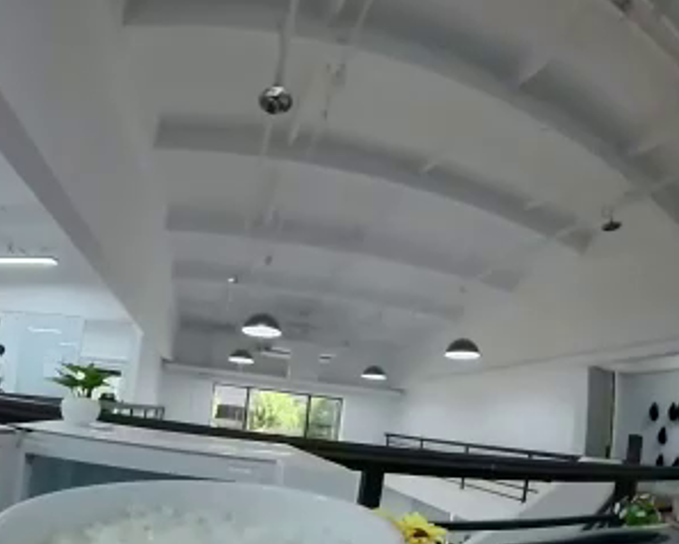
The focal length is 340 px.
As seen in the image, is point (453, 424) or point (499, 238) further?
point (453, 424)

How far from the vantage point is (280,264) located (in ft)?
17.013

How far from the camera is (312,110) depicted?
3261mm

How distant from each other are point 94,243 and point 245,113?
75.05 inches

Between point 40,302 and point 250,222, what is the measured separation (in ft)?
10.626

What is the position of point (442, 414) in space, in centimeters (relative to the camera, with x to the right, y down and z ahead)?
(200.6, 245.1, 630.3)

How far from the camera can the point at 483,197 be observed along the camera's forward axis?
176.99 inches

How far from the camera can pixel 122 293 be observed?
112.88 inches

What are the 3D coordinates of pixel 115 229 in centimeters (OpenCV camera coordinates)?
(-172.7, -45.2, 248.1)

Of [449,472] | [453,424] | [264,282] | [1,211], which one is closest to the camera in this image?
[449,472]

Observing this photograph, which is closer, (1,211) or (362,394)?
(1,211)

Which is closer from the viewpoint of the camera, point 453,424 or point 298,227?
point 298,227

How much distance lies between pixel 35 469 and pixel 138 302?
358.9 cm

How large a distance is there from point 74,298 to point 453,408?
6609 mm

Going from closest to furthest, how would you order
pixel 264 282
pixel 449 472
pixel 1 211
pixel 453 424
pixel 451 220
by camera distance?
pixel 449 472 < pixel 1 211 < pixel 451 220 < pixel 264 282 < pixel 453 424

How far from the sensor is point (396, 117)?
3.439 metres

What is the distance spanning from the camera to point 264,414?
5.737m

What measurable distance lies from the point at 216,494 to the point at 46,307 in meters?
5.437

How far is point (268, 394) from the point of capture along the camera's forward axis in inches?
233.23

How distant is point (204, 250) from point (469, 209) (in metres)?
3.431

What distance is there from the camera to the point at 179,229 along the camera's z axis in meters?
4.231

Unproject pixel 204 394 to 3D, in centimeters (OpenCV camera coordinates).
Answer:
(-229.9, 210.7, 554.0)

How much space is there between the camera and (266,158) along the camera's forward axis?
3.704 m
